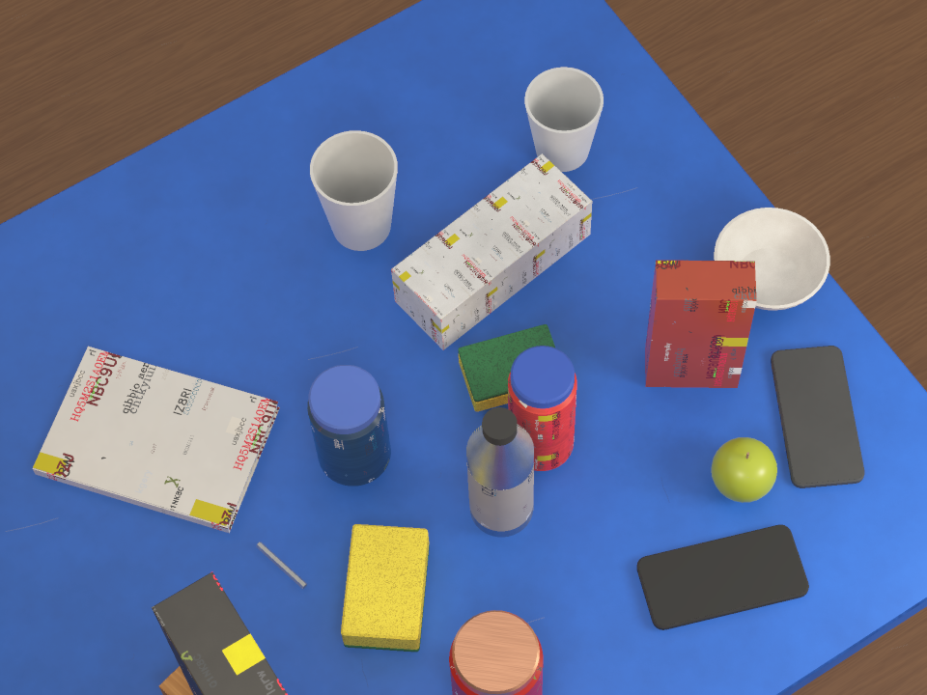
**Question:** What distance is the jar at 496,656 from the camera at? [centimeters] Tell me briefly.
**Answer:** Maybe 172 cm.

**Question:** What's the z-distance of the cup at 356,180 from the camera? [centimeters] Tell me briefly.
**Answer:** Roughly 203 cm from the viewpoint.

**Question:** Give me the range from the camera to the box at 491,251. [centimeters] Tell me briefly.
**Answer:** It's about 195 cm away.

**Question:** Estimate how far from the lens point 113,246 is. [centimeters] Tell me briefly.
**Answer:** Roughly 204 cm from the viewpoint.

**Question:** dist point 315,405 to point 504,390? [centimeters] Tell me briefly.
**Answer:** Roughly 21 cm.

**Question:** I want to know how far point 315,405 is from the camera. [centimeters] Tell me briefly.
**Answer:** That's 181 cm.

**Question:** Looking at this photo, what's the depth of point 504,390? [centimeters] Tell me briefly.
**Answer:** That's 193 cm.

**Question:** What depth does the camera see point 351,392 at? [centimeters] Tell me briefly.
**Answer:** I'd estimate 182 cm.

